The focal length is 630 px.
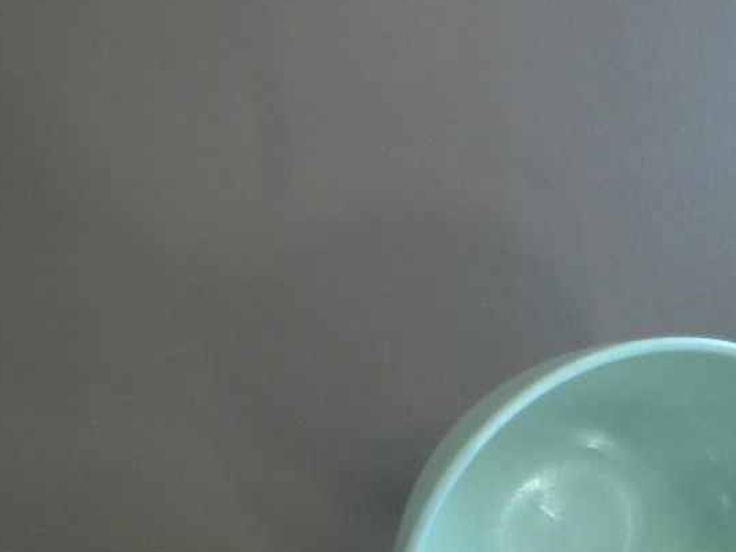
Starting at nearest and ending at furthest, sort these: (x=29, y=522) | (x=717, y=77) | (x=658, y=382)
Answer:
(x=658, y=382), (x=29, y=522), (x=717, y=77)

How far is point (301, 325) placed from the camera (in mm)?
222

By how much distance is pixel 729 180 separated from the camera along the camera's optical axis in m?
0.245

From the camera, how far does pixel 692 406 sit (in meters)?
0.189

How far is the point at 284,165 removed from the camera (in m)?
0.218

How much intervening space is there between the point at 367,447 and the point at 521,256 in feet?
0.294

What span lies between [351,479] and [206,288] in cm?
8.6

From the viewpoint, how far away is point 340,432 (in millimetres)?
226

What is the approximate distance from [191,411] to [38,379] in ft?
0.170

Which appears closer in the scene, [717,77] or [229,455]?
[229,455]

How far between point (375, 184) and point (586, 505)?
12.7cm

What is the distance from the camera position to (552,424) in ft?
0.651

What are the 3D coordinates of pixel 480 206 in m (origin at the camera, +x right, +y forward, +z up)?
(0.041, 0.230, 0.025)

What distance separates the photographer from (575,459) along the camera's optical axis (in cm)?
20.2

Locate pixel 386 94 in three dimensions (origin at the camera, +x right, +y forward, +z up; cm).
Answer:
(0.6, 22.2, 6.4)

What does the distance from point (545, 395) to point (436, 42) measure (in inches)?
4.99

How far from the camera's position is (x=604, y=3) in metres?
0.233

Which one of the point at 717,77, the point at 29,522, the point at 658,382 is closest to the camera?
the point at 658,382

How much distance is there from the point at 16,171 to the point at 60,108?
25 mm

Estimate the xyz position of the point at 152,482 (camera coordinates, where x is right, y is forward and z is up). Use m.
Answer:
(-0.075, 0.217, -0.072)

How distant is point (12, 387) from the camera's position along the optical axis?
8.19 inches

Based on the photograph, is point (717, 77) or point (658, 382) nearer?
point (658, 382)

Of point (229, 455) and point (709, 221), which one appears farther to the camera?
point (709, 221)
